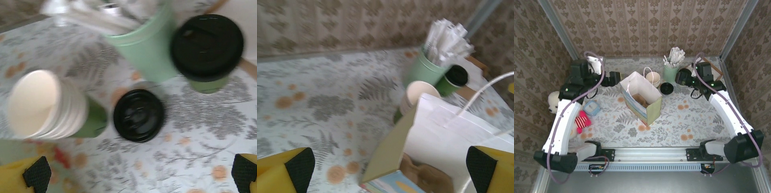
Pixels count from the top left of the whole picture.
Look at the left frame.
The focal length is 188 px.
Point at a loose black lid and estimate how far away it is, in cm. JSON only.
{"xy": [139, 115], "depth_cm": 32.8}
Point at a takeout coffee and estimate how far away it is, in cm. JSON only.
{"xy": [206, 49], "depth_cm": 21.3}
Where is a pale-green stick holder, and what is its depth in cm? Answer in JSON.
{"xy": [143, 45], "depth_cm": 23.6}
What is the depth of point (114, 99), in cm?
37.8
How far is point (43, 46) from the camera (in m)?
0.510
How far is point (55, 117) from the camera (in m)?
0.220
